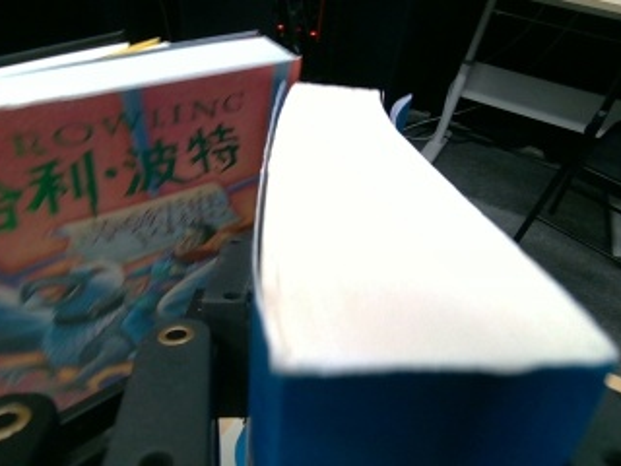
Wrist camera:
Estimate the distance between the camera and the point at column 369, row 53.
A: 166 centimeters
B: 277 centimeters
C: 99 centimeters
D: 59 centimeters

A: 166 centimeters

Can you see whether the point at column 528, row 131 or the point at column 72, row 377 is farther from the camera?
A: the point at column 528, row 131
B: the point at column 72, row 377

A: the point at column 528, row 131

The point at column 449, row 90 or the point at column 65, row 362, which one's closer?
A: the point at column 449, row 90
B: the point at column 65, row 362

B: the point at column 65, row 362

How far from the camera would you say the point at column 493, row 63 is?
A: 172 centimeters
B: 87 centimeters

A: 172 centimeters

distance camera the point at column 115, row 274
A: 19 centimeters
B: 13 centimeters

A: 19 centimeters

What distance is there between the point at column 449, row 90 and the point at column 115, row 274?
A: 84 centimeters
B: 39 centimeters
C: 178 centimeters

C: 178 centimeters

